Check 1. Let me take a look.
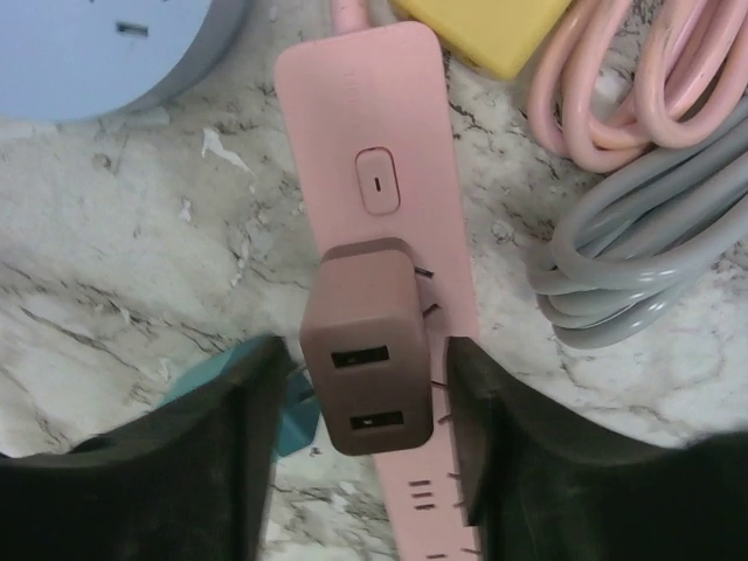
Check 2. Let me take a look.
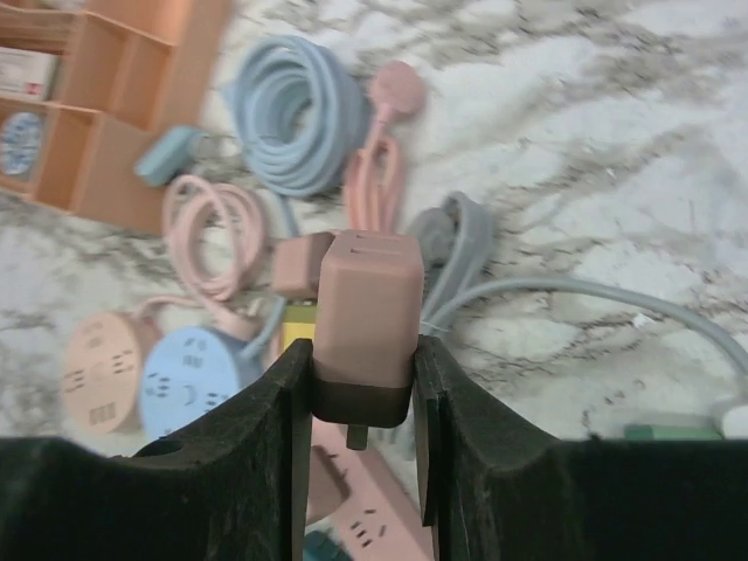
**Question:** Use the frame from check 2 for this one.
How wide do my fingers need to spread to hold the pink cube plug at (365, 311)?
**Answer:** Best guess: 25 millimeters.

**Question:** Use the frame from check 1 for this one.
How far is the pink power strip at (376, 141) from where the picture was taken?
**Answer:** I'd say 135 millimeters.

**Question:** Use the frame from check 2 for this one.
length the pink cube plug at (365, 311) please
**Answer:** My estimate is 51 millimeters.

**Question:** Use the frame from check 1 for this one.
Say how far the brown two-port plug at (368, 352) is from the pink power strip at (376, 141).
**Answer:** I'd say 59 millimeters.

